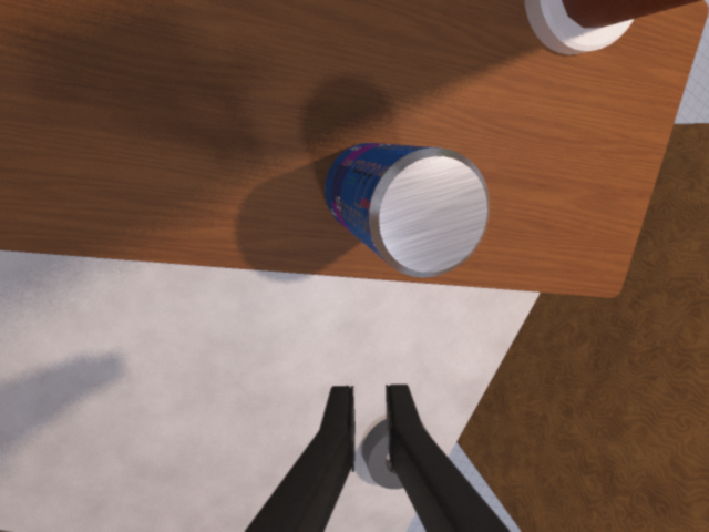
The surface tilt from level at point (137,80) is 0°.
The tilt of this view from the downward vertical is 22°.
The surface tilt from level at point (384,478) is 1°.
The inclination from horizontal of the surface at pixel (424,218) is 0°.
